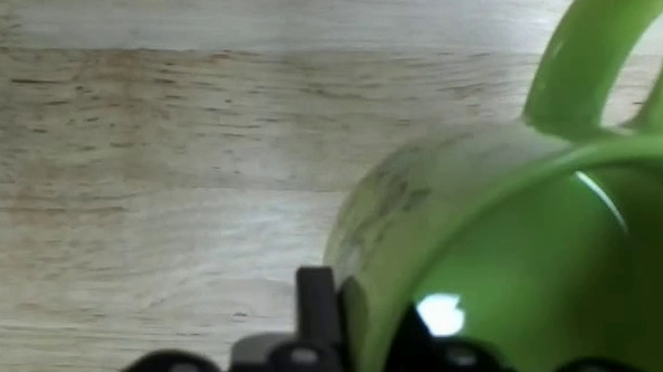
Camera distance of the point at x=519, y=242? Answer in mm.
208 millimeters
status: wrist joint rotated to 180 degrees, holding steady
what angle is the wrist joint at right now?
the wrist joint is at 180 degrees.
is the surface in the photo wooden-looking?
yes, it has a wood grain
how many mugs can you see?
just one
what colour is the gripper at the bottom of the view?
black
